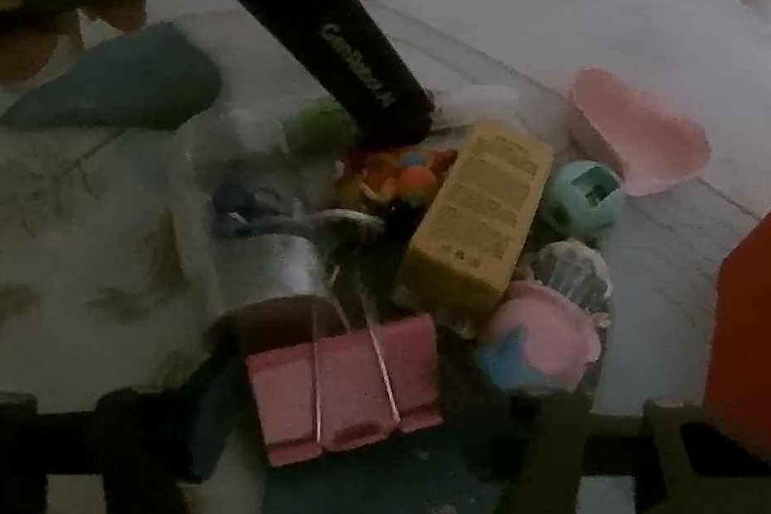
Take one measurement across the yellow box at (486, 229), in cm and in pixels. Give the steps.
Actual size ≈ 2.9 cm
Edges: (433, 203), (522, 247)
Size in pixels = sqrt((522 - 433)^2 + (247 - 203)^2) = 99 px
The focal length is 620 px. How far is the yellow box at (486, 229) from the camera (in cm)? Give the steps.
Depth = focal length * actual size / size in pixels = 620 * 2.9 / 99 = 18.2 cm
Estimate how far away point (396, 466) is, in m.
0.154
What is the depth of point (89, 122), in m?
0.208
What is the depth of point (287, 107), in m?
0.216
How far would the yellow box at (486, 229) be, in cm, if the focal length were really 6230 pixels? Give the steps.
Depth = focal length * actual size / size in pixels = 6230 * 2.9 / 99 = 182.5 cm
